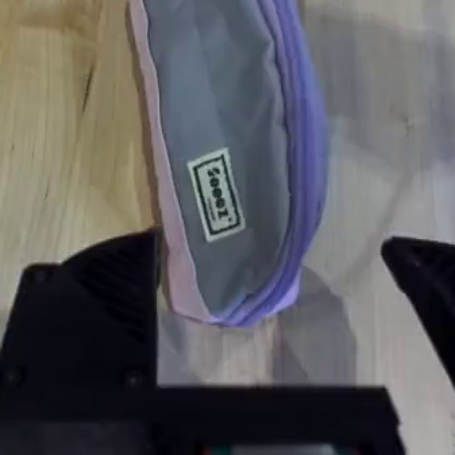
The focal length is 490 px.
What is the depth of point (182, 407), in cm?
10.7
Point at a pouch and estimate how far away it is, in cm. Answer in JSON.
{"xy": [235, 105], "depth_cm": 22.2}
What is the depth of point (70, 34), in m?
0.299
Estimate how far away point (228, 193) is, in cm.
22.1
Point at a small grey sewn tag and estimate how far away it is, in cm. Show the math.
Location: (216, 197)
Opposite edges: (207, 155), (226, 235)
Size in pixels = √((226 − 207)² + (235 − 155)²) = 82 px
Real size ≈ 3.8 cm
Distance = focal length × real size ÷ size in pixels = 490 × 3.8 ÷ 82 = 22.7 cm
